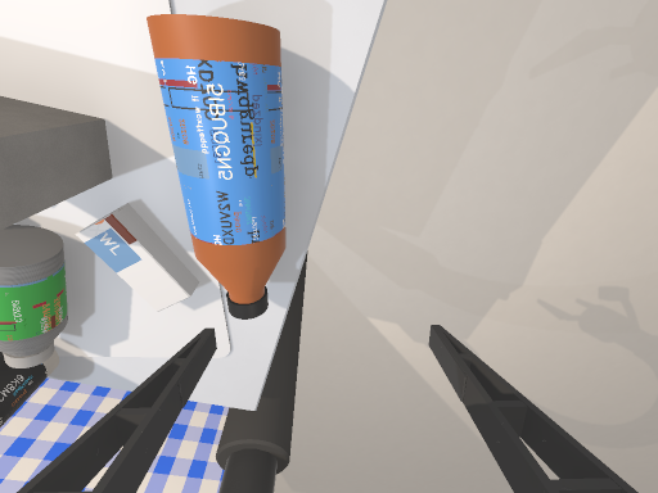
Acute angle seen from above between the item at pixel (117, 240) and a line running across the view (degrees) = 63
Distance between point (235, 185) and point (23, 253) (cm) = 16.8
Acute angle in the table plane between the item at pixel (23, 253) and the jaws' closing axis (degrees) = 69
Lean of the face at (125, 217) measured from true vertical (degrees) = 1
